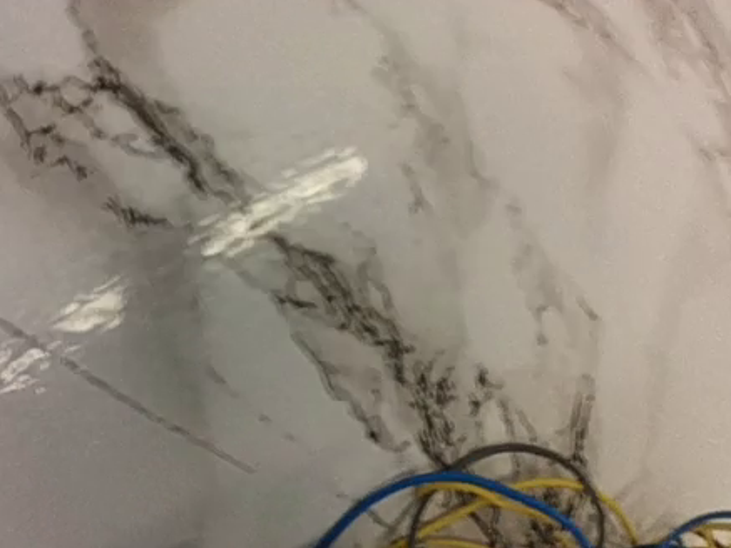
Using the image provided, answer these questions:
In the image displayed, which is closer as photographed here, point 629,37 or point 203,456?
point 203,456

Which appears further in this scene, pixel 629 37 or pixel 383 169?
pixel 629 37

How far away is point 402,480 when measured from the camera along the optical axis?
0.110 meters

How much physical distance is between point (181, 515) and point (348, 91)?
0.296ft

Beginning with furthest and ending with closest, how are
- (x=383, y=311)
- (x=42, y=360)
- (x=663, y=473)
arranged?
(x=663, y=473) → (x=383, y=311) → (x=42, y=360)

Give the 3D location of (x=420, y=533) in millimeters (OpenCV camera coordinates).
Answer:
(13, 55, 115)

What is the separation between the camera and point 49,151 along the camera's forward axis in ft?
0.308

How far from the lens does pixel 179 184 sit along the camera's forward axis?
102mm

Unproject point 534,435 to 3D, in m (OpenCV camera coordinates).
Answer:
(0.039, 0.036, 0.125)

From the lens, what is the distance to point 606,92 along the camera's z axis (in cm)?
13.7

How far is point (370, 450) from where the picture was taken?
112mm

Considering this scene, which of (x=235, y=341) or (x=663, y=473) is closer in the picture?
(x=235, y=341)

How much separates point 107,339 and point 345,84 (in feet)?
0.224

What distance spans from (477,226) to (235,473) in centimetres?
7.1

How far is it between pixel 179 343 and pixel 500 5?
10.6 cm

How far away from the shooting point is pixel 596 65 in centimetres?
13.6

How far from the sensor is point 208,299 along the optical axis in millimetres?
103

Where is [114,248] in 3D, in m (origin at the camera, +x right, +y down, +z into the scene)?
(-0.045, -0.005, 0.097)

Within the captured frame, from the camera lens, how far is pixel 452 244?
119 mm

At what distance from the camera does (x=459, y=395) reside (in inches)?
4.67

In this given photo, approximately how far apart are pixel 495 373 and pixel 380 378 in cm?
2.7

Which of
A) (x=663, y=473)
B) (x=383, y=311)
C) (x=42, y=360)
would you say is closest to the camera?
(x=42, y=360)
